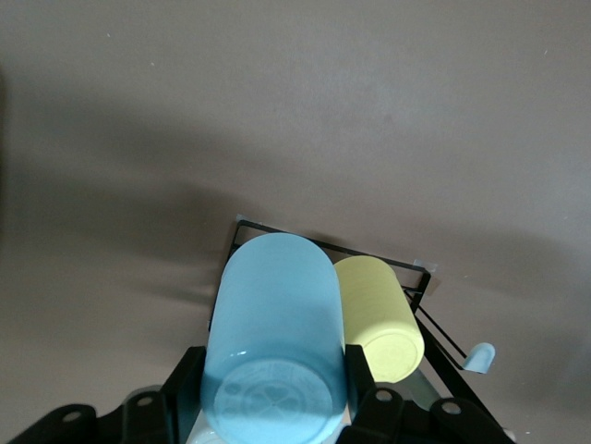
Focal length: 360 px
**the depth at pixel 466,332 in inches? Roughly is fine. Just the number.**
19

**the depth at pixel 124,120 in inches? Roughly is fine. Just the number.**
13

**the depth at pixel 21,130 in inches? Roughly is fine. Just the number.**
12

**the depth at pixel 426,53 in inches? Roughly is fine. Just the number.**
14

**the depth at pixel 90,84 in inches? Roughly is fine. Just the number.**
12

